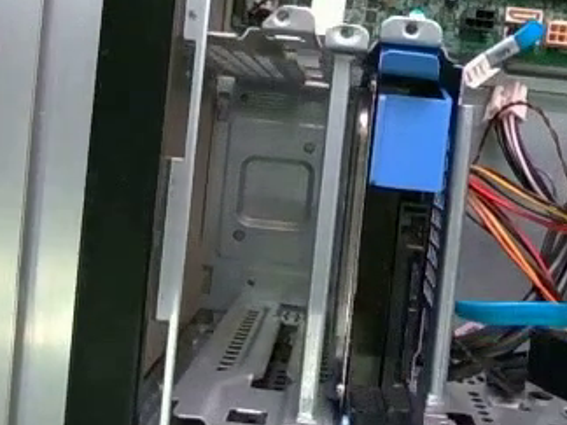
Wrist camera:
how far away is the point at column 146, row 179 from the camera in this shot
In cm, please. 18.2 centimetres
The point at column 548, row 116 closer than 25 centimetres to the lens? No
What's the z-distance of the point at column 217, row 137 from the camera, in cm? 35.0 centimetres
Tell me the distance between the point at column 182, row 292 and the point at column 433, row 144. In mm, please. 80 millimetres
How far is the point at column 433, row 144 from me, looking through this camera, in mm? 191 millimetres
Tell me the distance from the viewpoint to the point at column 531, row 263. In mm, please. 279 millimetres
